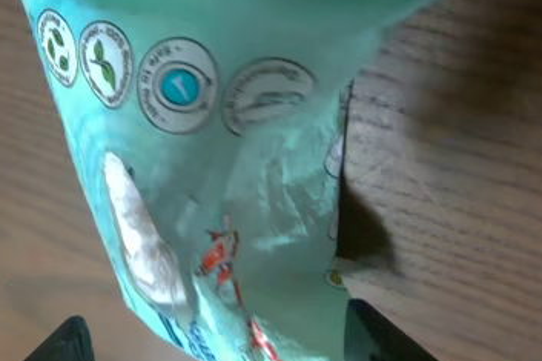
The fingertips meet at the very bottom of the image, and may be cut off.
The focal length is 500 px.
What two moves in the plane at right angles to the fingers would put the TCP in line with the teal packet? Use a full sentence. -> The sideways and vertical offset from the gripper's axis to the teal packet is 0.1 centimeters to the right and 5.8 centimeters up.
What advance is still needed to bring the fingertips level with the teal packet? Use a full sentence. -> The approach-axis offset between the TCP and the teal packet is 0.7 centimeters.
